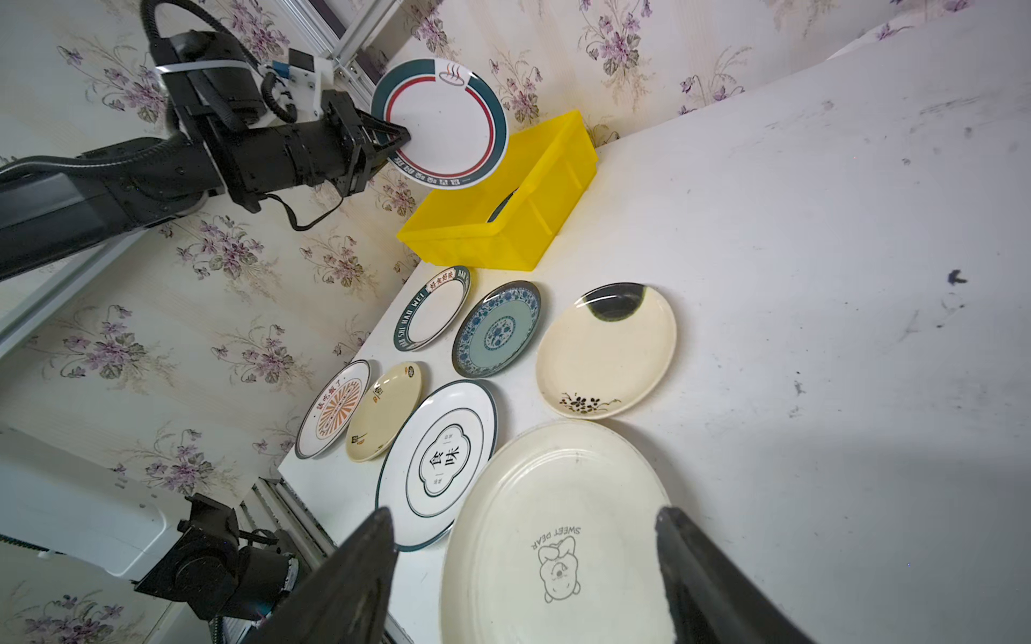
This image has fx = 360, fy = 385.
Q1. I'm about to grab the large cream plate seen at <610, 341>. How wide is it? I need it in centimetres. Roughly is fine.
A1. around 15 cm

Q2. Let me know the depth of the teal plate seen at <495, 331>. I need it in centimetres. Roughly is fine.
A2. around 50 cm

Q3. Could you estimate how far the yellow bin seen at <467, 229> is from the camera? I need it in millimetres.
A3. around 533 mm

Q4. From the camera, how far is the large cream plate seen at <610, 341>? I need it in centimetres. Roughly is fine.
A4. around 38 cm

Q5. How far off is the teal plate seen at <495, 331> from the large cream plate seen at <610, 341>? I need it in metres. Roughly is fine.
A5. around 0.18 m

